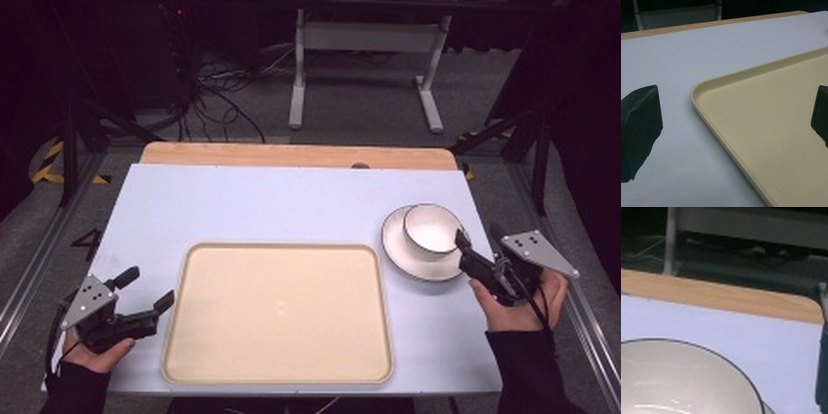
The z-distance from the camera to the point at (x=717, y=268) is 193.9 centimetres.
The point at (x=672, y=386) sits 26.7 centimetres from the camera.
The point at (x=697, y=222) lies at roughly 173.1 centimetres from the camera.
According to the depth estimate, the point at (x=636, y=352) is 25.0 centimetres from the camera.
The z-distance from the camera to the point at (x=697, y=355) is 25.2 centimetres.
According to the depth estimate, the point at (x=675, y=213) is 169.1 centimetres from the camera.
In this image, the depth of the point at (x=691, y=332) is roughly 38.9 centimetres.
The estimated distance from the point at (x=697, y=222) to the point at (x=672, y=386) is 153.1 centimetres.
